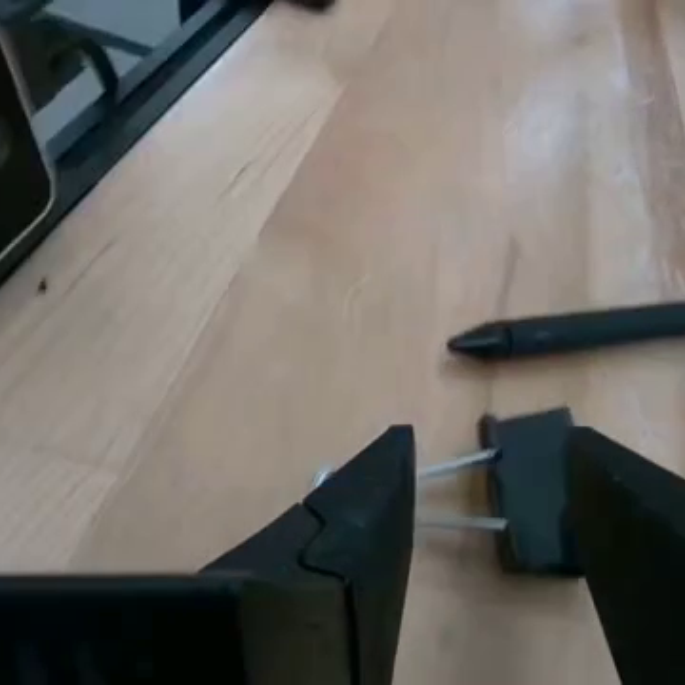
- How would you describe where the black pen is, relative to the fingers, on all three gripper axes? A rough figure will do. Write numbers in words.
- Right: four centimetres, then up: zero centimetres, then forward: six centimetres
